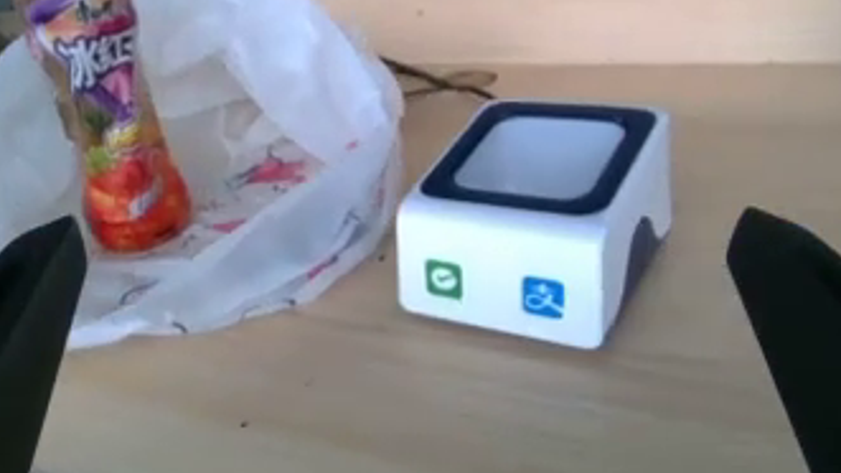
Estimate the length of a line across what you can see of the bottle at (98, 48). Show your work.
True size: about 5.2 cm
Endpoints: (43, 67), (135, 36)
Size in the image = sqrt((135 - 43)^2 + (67 - 36)^2) = 97 px
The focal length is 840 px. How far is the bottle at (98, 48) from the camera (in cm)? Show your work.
Distance = focal length * true size / size in the image = 840 * 5.2 / 97 = 45.0 cm
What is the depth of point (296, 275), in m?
0.417
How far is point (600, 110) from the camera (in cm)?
40.1
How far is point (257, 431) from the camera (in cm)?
35.6
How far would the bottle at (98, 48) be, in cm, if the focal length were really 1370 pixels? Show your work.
Distance = focal length * true size / size in the image = 1370 * 5.2 / 97 = 73.4 cm
